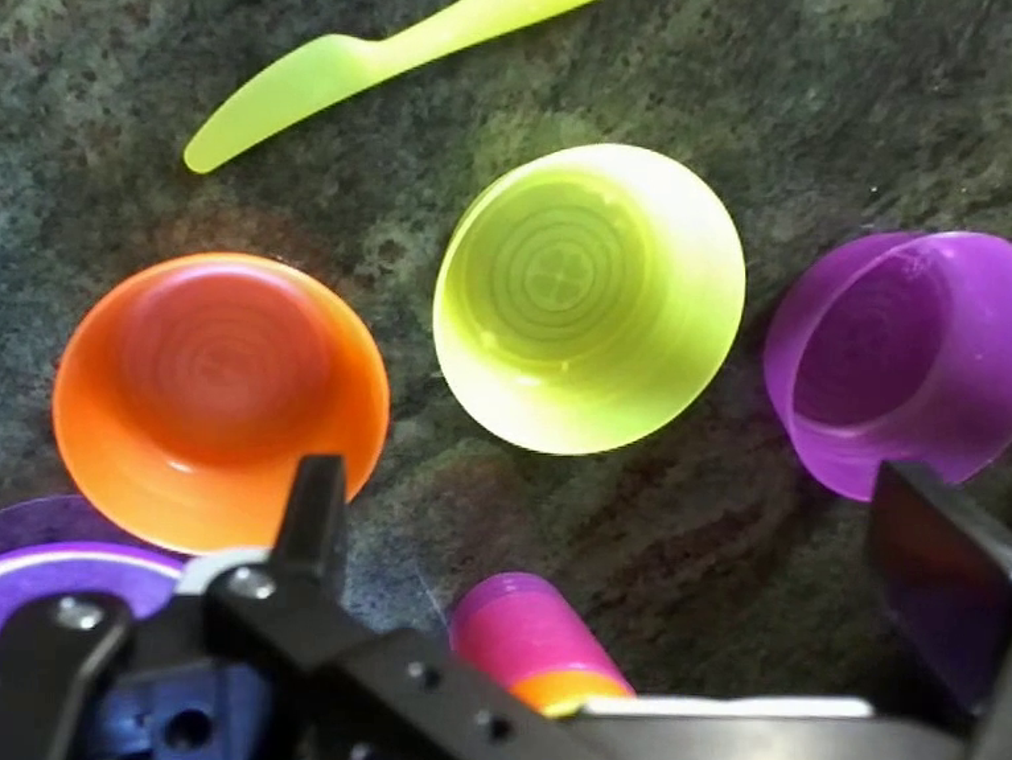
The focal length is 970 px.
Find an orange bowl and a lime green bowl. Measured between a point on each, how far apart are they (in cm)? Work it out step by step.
Orange bowl: at (223, 383), depth ≈ 39.4 cm
Lime green bowl: at (588, 304), depth ≈ 40.5 cm
Gap in the image plane ≈ 15.4 cm
Depth gap = 40.5 - 39.4 = 1.1 cm
Distance = √(gap in the image plane² + depth gap²) = √(15.4² + 1.1²) = 15.4 cm
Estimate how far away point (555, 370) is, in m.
0.416
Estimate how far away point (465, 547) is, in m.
0.450
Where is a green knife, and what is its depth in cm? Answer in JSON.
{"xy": [336, 66], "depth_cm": 35.2}
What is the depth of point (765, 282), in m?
0.421
